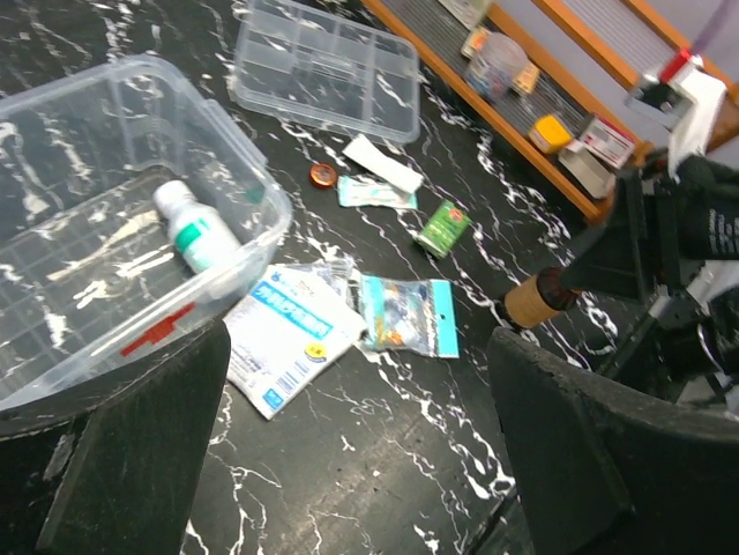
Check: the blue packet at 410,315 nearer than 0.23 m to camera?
no
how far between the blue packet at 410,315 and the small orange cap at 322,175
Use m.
0.168 m
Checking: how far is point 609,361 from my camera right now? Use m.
0.502 m
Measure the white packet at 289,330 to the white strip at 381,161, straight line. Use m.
0.218 m
